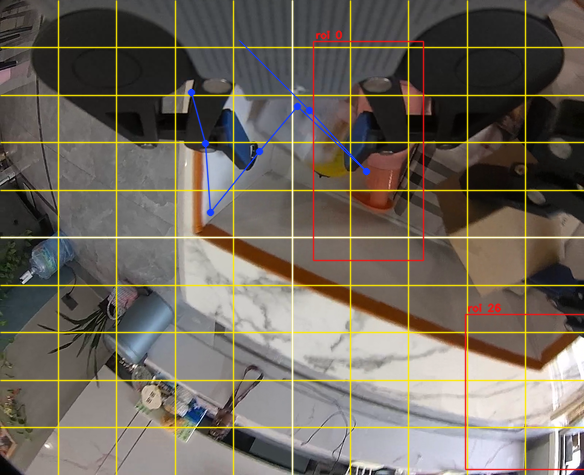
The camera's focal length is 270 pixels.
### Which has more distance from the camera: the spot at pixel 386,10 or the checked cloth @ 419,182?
checked cloth @ 419,182

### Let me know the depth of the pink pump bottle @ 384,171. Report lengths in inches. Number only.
7.5

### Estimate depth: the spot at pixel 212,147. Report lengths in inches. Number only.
4.0

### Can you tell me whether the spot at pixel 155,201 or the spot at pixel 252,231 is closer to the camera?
spot at pixel 252,231

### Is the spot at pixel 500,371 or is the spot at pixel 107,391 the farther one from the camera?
spot at pixel 107,391

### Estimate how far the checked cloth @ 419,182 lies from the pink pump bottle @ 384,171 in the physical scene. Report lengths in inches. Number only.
1.2

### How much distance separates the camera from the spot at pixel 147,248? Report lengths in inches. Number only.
46.2

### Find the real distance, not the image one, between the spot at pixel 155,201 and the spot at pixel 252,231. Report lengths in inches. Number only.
37.7

